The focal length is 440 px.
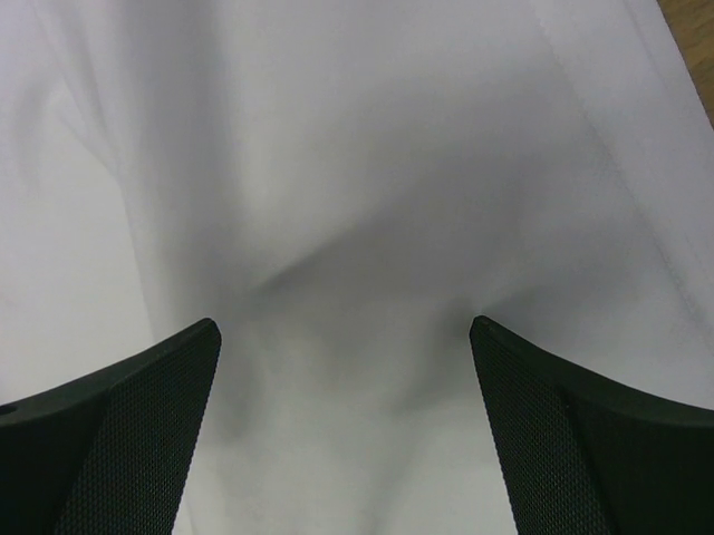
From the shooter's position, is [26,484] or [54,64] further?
[54,64]

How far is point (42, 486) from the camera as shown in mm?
68

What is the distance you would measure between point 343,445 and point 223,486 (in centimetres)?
7.0

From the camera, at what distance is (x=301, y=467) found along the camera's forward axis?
19.3 centimetres

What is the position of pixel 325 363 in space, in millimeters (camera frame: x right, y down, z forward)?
(-14, 37, 171)

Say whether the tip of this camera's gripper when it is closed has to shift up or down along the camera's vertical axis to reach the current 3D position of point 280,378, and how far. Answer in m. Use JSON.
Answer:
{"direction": "down", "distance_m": 0.025}

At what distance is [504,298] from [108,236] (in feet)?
0.51

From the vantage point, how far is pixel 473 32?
0.401 feet

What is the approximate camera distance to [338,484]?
191mm

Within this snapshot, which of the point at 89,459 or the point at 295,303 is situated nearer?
the point at 89,459

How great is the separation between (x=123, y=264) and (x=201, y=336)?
0.229 ft

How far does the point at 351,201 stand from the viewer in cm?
14.7

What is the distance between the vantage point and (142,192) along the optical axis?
0.540 feet

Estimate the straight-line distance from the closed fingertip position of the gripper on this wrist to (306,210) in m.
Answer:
0.04

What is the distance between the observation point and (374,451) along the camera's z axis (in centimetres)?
18.0

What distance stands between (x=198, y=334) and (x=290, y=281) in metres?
0.04

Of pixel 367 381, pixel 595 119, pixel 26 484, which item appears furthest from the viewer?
pixel 367 381

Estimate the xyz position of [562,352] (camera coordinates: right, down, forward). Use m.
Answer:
(0.069, 0.028, 0.147)

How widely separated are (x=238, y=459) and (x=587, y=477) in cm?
16.6

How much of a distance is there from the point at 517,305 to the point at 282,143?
95 millimetres

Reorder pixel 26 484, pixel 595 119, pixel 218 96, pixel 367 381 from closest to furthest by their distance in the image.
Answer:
pixel 26 484
pixel 595 119
pixel 218 96
pixel 367 381

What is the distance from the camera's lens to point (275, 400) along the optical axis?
0.601ft

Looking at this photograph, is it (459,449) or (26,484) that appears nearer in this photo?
(26,484)

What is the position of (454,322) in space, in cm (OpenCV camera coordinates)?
(3.3, 1.8, 15.3)

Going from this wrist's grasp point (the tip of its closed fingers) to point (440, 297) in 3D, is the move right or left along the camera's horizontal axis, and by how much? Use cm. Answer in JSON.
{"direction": "right", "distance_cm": 3.4}

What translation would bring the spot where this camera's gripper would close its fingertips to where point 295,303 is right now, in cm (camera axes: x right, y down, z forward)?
(-1.8, -0.7, 1.6)

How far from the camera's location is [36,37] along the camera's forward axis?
0.505 ft
